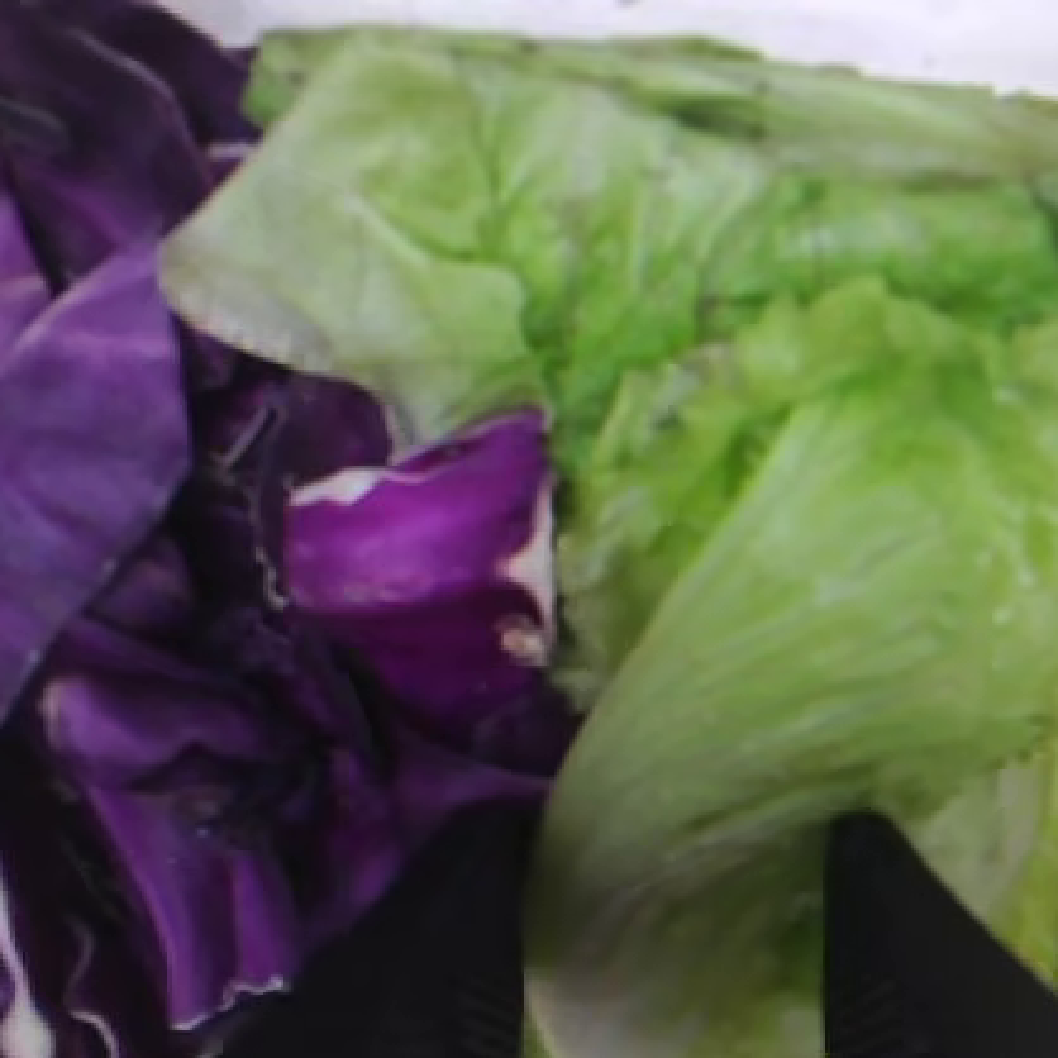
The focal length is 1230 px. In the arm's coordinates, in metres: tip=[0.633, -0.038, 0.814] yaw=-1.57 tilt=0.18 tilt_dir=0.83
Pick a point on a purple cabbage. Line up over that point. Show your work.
Purple cabbage: at (112, 636)
Spot straight below the gripper: (673, 910)
Error right in the image ≈ -0.059 m
Error up in the image ≈ 0.023 m
Image right, in the arm's axes = (cos(yaw), sin(yaw)) = (cos(-1.57), sin(-1.57)) = (0.001, -1.000)
Image up, in the arm's axes = (-sin(yaw), cos(yaw)) = (1.000, 0.001)
Move = error right · image right + error up · image up = -0.059 · (0.001, -1.000) + 0.023 · (1.000, 0.001) = (0.023, 0.059) m
New position = tip + move = (0.633, -0.038) + (0.023, 0.059) = (0.656, 0.021) m
Distance to move = √(0.023² + 0.059²) = 0.063 m
Already lined up (within 0.02 m)? 0.063 ≥ 0.02, so no
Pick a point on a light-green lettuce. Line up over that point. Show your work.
Light-green lettuce: at (874, 507)
Spot straight below the gripper: (673, 910)
Error right in the image ≈ 0.017 m
Error up in the image ≈ 0.043 m
Image right, in the arm's axes = (cos(yaw), sin(yaw)) = (cos(-1.57), sin(-1.57)) = (0.001, -1.000)
Image up, in the arm's axes = (-sin(yaw), cos(yaw)) = (1.000, 0.001)
Move = error right · image right + error up · image up = 0.017 · (0.001, -1.000) + 0.043 · (1.000, 0.001) = (0.043, -0.017) m
New position = tip + move = (0.633, -0.038) + (0.043, -0.017) = (0.676, -0.055) m
Distance to move = √(0.043² + (-0.017)²) = 0.046 m
Already lined up (within 0.02 m)? 0.046 ≥ 0.02, so no
